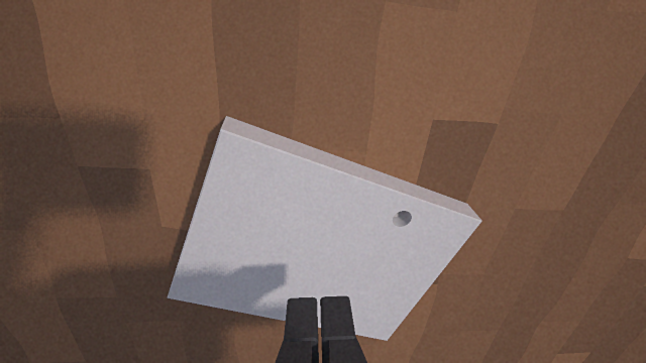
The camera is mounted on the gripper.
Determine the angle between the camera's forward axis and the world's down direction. 31 degrees
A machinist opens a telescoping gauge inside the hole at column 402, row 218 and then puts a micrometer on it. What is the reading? 0.8 centimetres
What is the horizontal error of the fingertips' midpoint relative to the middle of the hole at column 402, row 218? 3.6 centimetres
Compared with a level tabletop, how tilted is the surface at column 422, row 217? 0 degrees
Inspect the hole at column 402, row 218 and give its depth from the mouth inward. 0.6 centimetres
